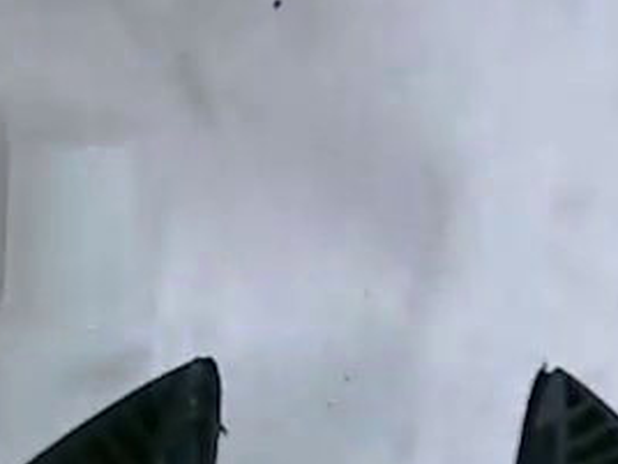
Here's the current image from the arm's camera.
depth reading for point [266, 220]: 6 inches
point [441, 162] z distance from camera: 6 inches
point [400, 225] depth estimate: 6 inches
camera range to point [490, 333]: 6 inches
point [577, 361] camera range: 6 inches
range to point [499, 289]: 6 inches
